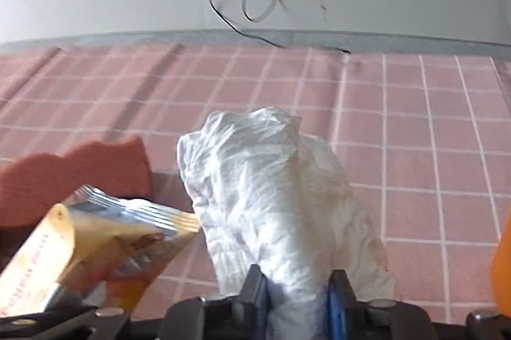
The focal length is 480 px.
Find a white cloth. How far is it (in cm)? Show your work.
Position in the image: (269, 190)
Edges: (212, 264), (378, 239)
Apparent size = sqrt((378 - 212)**2 + (264 - 239)**2) = 168 px
True size ~ 5.2 cm
Depth = focal length * true size / apparent size = 480 * 5.2 / 168 = 14.9 cm
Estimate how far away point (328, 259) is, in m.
0.137
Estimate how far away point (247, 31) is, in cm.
148.3
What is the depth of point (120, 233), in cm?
17.1
